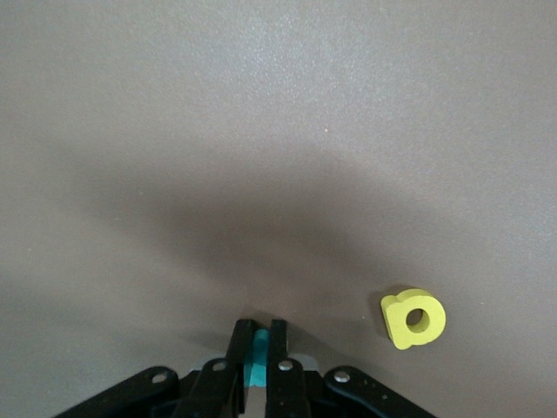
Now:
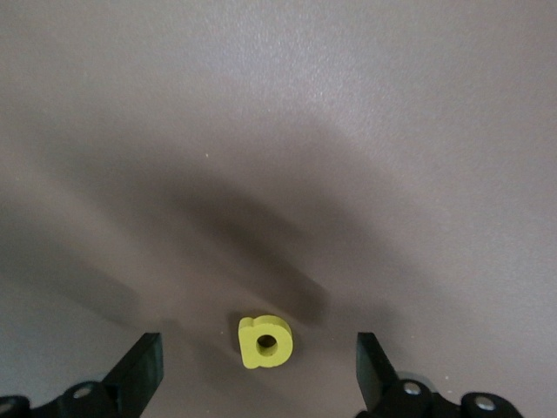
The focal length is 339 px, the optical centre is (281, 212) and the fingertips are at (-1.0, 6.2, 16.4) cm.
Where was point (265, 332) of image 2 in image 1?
[413, 306]
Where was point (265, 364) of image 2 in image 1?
[418, 341]
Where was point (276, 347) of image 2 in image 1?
[427, 321]
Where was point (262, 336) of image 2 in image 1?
[412, 311]
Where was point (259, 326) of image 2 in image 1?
[407, 301]
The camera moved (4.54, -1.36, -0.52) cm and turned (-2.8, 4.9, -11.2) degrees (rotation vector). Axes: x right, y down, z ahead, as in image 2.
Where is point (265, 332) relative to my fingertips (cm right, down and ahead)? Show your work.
Match in image 1: (413, 306)
Lens distortion: small
With the camera's turn undone = (413, 306) rotated by (2.8, -4.9, 11.2) degrees = (361, 306)
Shift in x = 361 - 265 = 96 px
Pixels from centre = 361 - 281 = 80 px
Depth = (focal length * move right - pixels from centre * move ahead) / shift = (339 * 4.54 - 80 * (-0.52)) / 96 = (1539.06 - (-41.6)) / 96 = 1580.66 / 96 = 16.5 cm
Right of the camera = (x - centre x) * depth / focal length = (265 - 281) * 16.5 / 339 = -0.8 cm
Down from the camera = (y - centre y) * depth / focal length = (332 - 212) * 16.5 / 339 = 5.8 cm
Offset = (right, down, depth) - fingertips = (-0.8, 5.8, 16.5) - (-1.0, 6.2, 16.4) = (0.2, -0.4, 0.1) cm
Between the fingers? yes
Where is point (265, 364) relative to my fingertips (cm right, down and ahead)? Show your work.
Match in image 1: (418, 341)
Lens distortion: small
With the camera's turn undone = (418, 341) rotated by (2.8, -4.9, 11.2) degrees = (359, 339)
Shift in x = 359 - 265 = 94 px
Pixels from centre = 359 - 281 = 78 px
Depth = (focal length * move right - pixels from centre * move ahead) / shift = (339 * 4.54 - 78 * (-0.52)) / 94 = (1539.06 - (-40.56)) / 94 = 1579.62 / 94 = 16.8 cm
Right of the camera = (x - centre x) * depth / focal length = (265 - 281) * 16.8 / 339 = -0.8 cm
Down from the camera = (y - centre y) * depth / focal length = (364 - 212) * 16.8 / 339 = 7.5 cm
Offset = (right, down, depth) - fingertips = (-0.8, 7.5, 16.8) - (-1.0, 6.2, 16.4) = (0.2, 1.3, 0.4) cm
Between the fingers? maybe
